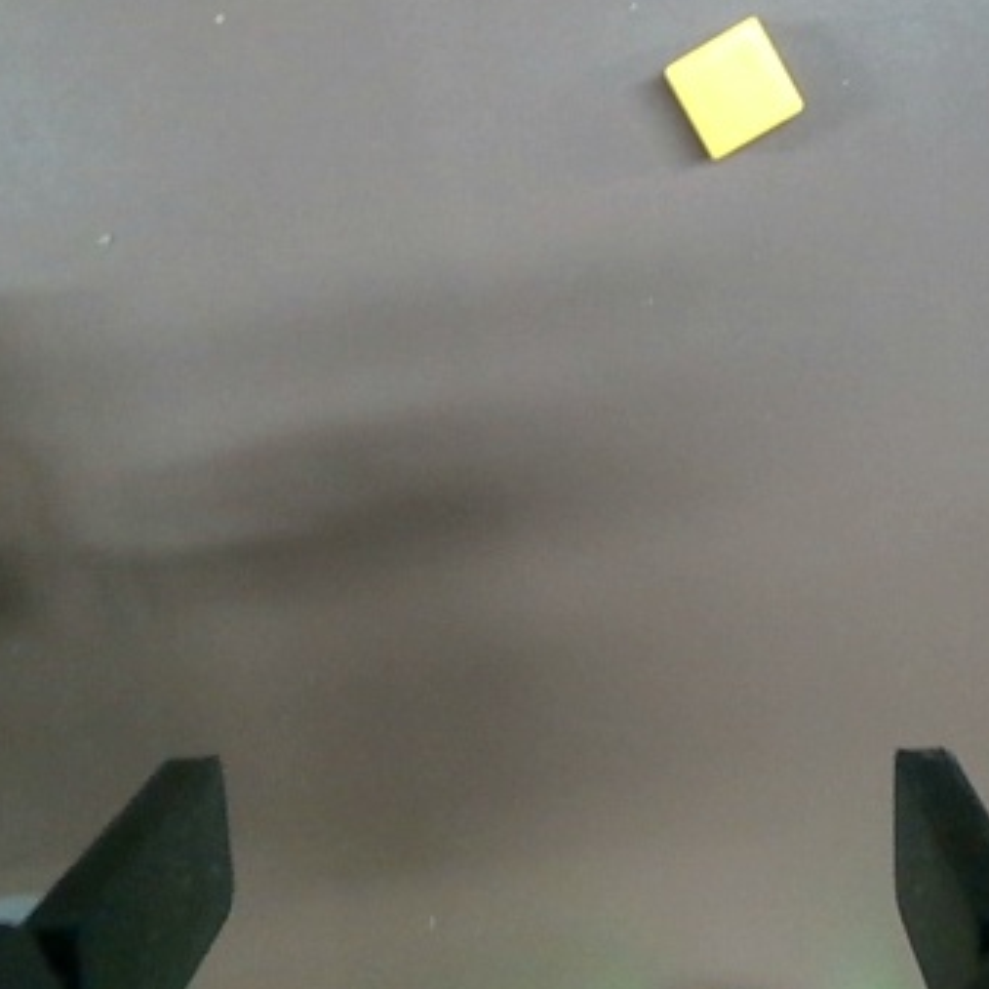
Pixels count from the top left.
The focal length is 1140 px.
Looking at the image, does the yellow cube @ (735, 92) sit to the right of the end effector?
yep
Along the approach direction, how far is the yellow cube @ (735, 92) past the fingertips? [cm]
about 39.8 cm
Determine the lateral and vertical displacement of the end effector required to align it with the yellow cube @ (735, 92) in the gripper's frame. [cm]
right: 6.2 cm, then up: 14.2 cm
